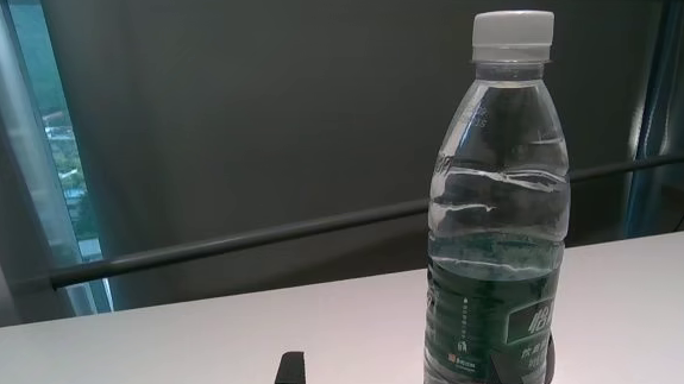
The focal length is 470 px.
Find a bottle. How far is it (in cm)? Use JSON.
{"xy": [499, 203], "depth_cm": 19.1}
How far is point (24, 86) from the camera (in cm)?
67.6
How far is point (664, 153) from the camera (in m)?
1.232
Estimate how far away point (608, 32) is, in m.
1.031
